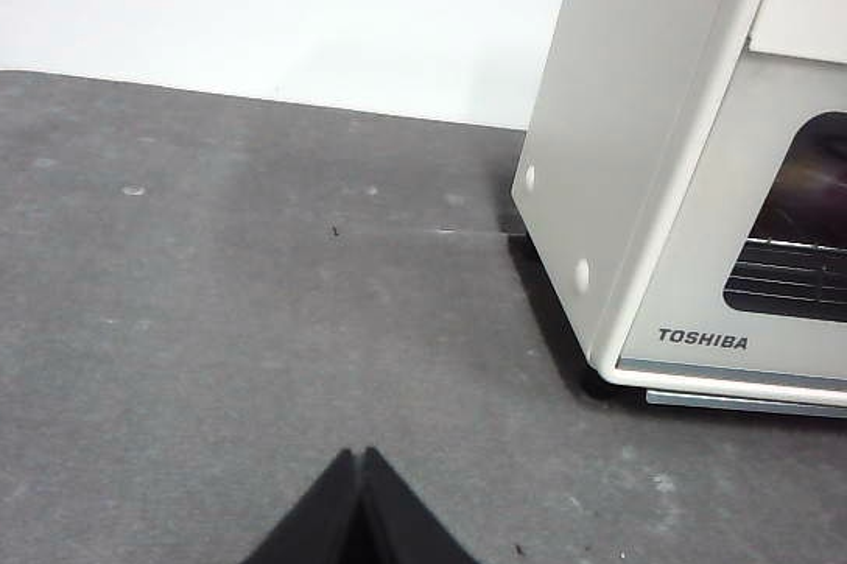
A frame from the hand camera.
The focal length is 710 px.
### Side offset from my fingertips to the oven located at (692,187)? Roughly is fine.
13cm right.

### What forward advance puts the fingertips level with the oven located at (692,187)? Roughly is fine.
17cm.

